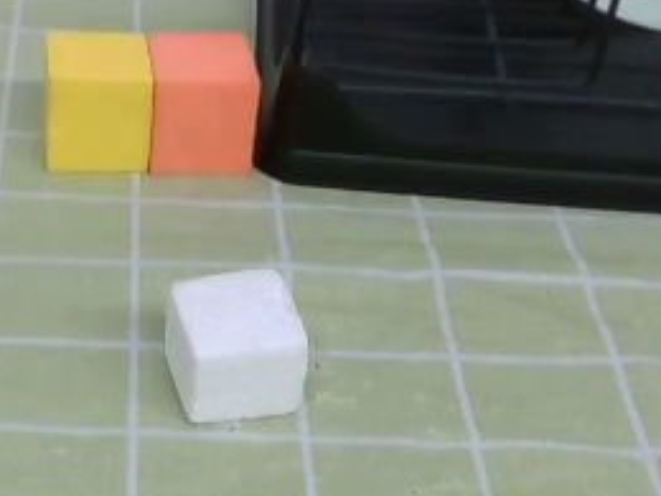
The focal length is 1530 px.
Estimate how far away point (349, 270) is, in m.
0.515
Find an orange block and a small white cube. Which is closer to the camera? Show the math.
Orange block: pixel (204, 100), depth: about 53.5 cm
Small white cube: pixel (237, 344), depth: about 43.6 cm
Depths: 43.6 < 53.5
Closer: small white cube
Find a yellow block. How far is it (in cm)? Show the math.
Location: (97, 100)
Edge pixels: (99, 34), (99, 171)
Size in the image = 171 - 34 = 137 px
True size: about 4.8 cm
Distance = focal length * true size / size in the image = 1530 * 4.8 / 137 = 53.6 cm
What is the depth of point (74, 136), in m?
0.541
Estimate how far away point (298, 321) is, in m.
0.444
